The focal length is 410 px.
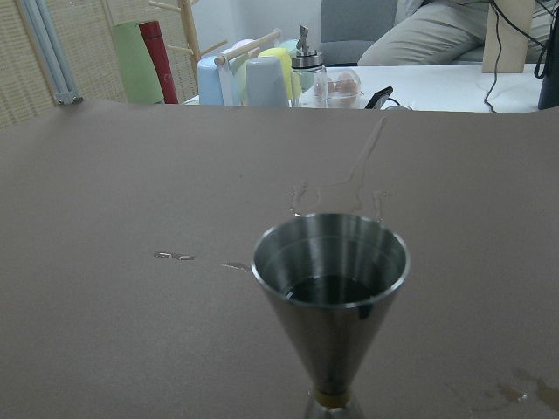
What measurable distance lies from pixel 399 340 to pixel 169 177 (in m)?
0.318

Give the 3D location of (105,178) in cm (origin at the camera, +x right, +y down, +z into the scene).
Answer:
(-20.5, -3.9, 47.7)

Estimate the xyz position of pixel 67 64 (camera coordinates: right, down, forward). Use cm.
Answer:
(-40.1, -27.9, 76.6)

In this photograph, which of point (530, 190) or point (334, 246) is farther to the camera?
point (530, 190)

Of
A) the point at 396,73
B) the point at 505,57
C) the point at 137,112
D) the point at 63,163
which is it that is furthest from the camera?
the point at 396,73

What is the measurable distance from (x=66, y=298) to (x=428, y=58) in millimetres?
1267

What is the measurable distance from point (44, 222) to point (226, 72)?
405 millimetres

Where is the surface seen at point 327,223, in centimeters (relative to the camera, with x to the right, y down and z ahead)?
(1.7, 0.4, 14.2)

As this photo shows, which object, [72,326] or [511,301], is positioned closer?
[511,301]

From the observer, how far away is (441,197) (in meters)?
0.358

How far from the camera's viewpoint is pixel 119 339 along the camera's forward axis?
0.260 m

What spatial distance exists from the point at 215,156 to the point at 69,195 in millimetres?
168

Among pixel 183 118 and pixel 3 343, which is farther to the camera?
pixel 183 118

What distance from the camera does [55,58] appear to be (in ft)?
2.427

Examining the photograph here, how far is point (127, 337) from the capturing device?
261 mm

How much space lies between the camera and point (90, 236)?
370 millimetres

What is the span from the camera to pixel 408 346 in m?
0.230

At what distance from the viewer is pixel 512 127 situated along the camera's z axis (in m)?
0.466

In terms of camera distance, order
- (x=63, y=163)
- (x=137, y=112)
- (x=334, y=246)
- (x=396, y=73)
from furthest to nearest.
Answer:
1. (x=396, y=73)
2. (x=137, y=112)
3. (x=63, y=163)
4. (x=334, y=246)

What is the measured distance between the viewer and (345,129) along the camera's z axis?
20.56 inches

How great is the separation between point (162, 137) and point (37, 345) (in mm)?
367

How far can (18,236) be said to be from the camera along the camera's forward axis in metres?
0.386

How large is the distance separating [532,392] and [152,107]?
67.3cm
